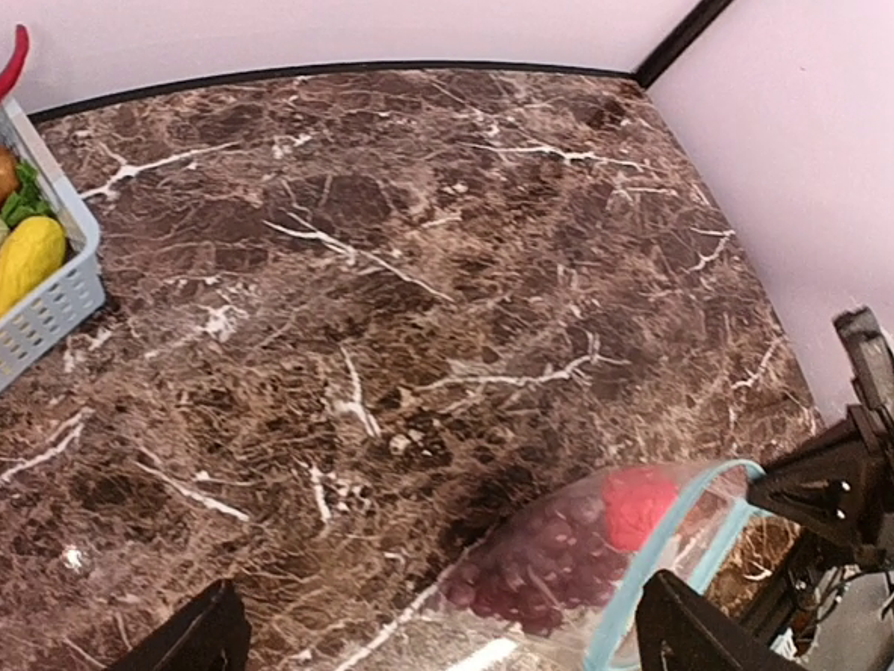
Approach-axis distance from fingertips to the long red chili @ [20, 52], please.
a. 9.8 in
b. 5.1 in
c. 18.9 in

a. 9.8 in

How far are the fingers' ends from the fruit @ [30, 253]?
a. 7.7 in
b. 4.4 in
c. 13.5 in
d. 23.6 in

c. 13.5 in

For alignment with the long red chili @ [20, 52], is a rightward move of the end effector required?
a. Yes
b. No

b. No

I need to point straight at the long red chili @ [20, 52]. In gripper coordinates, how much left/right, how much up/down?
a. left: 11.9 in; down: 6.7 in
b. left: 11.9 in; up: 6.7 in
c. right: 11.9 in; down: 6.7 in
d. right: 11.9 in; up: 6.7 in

b. left: 11.9 in; up: 6.7 in

